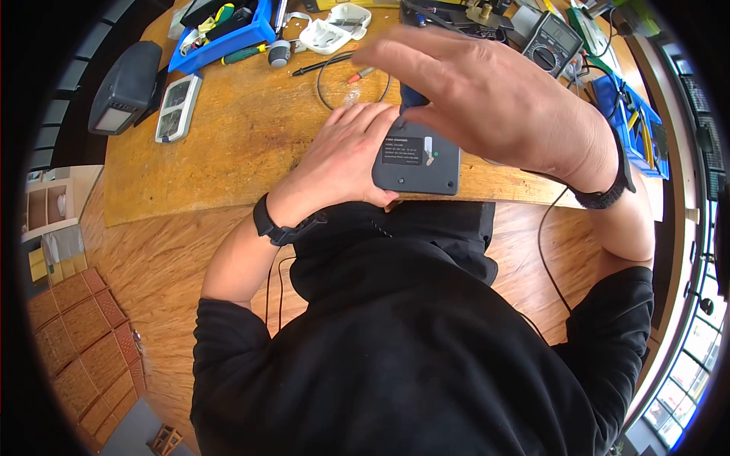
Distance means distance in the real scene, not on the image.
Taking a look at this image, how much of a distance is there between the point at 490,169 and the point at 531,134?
253 mm

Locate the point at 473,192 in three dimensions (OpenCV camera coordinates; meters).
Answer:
(0.145, -0.079, 0.333)

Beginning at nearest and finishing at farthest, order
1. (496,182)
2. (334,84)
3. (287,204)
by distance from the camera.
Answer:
(287,204), (334,84), (496,182)

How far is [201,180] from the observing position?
32.5 cm

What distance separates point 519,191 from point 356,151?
0.277 meters

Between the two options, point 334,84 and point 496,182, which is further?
point 496,182

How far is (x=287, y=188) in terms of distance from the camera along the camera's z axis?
24.3 cm

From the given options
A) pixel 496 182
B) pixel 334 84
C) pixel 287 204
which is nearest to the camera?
pixel 287 204

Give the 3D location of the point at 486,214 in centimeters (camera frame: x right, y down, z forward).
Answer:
(24.2, -6.6, 48.5)

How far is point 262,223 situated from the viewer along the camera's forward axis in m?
0.244

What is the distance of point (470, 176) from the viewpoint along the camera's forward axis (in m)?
0.329

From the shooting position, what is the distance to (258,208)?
0.255 m

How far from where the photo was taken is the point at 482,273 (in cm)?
47.0

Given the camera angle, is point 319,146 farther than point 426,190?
No

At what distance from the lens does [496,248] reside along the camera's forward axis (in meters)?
1.188

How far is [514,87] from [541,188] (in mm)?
326

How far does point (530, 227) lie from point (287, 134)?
131.3cm

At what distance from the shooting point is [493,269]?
476 mm

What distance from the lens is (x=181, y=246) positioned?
121.9cm

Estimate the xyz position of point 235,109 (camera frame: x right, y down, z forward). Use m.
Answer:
(-0.253, -0.236, 0.301)

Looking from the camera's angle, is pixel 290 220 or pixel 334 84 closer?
pixel 290 220

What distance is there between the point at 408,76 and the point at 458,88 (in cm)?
3.0

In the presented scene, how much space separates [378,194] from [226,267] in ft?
0.744
